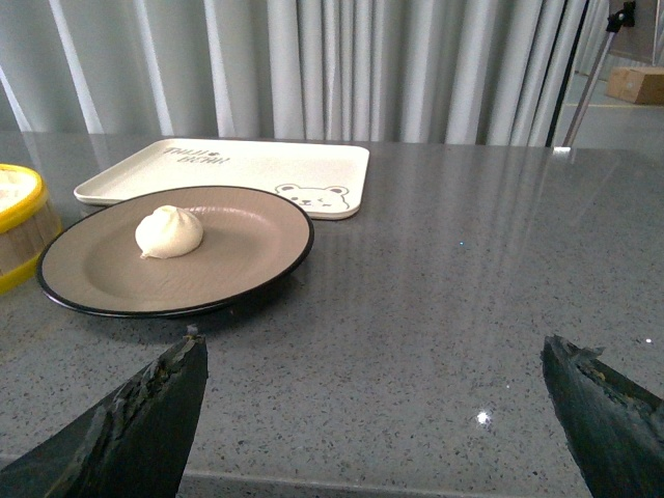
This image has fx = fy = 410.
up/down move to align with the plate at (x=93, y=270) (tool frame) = Down 111mm.
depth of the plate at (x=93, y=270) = 339mm.
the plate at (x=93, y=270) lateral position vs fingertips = Left 205mm.
